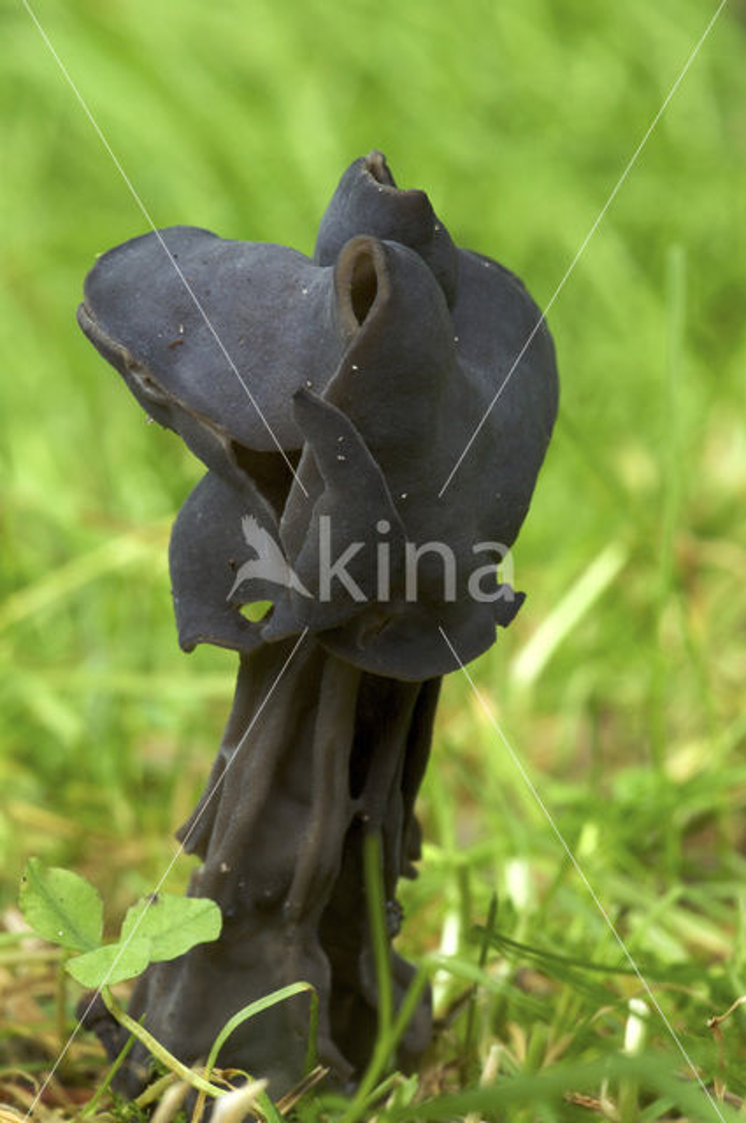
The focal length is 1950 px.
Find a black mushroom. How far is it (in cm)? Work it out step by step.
Location: (332, 567)
Opposite edges: (283, 1087), (360, 160)
Apparent size = √((360 − 283)² + (1087 − 160)²) = 930 px
Actual size ≈ 8.8 cm
Depth = focal length × actual size / apparent size = 1950 × 8.8 / 930 = 18.5 cm
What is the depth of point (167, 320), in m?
0.183
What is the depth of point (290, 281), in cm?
18.1
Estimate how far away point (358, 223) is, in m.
0.180
